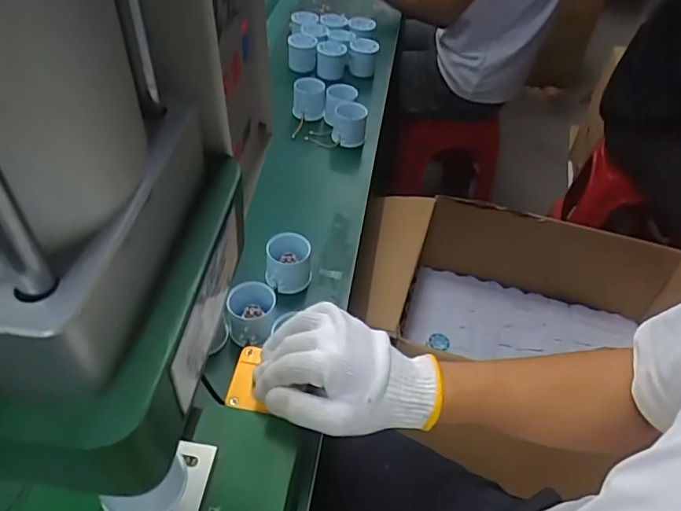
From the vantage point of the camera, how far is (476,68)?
1.542 meters

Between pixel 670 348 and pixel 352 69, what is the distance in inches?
32.86

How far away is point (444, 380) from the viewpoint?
0.465m

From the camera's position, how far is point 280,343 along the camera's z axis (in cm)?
46.1

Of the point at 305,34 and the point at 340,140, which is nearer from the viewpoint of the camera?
the point at 340,140

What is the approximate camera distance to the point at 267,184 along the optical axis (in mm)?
1237

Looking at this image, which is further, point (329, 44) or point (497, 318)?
point (497, 318)

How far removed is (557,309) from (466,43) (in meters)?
0.845

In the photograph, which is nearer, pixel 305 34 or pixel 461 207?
pixel 305 34

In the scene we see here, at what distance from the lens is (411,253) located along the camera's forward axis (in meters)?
1.484

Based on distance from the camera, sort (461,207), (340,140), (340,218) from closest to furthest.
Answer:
(340,218), (340,140), (461,207)

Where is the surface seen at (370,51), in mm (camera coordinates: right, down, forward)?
(62, -418, 1065)

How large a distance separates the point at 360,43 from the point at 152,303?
100.7 centimetres

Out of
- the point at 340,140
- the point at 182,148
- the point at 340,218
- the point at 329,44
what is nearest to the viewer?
the point at 182,148

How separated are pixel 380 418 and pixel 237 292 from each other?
22.3cm

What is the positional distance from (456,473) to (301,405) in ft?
1.061

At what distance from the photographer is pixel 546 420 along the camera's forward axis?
17.84 inches

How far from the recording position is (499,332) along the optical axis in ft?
4.289

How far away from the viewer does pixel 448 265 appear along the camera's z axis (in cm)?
144.7

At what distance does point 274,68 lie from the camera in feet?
3.276

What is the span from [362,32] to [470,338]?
2.476 ft

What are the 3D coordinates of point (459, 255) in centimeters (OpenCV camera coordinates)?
(32.1, -0.1, 140.4)

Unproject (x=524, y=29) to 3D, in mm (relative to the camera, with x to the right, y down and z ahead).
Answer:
(506, -624, 1435)
